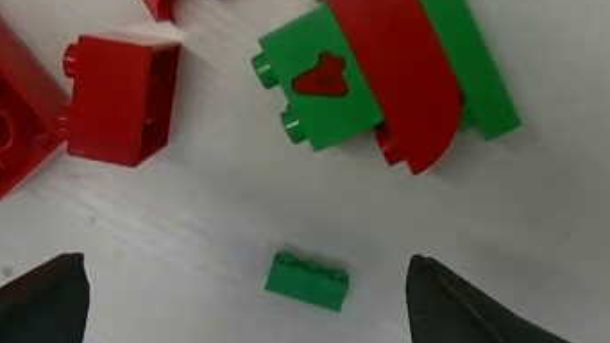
Which way should the wrist camera pan, right or left, to push the small red brick at (122,99) out of the image soonest?
a) left
b) right
b
To back away from the small red brick at (122,99), should the gripper move toward the right or left side of the image?
a) left
b) right
b
